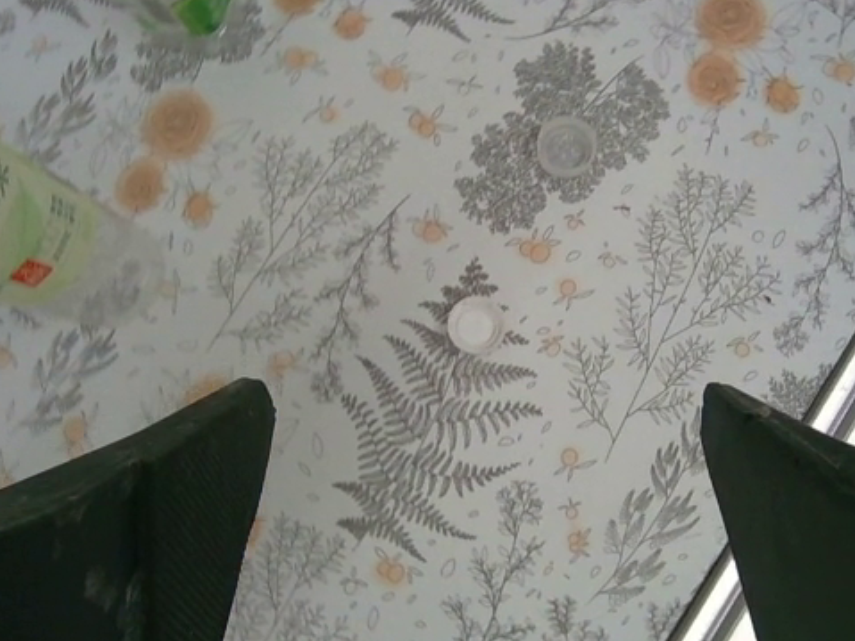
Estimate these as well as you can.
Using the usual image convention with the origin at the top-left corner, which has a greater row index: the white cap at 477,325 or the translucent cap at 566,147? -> the white cap
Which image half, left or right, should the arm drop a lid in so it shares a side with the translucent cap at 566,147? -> right
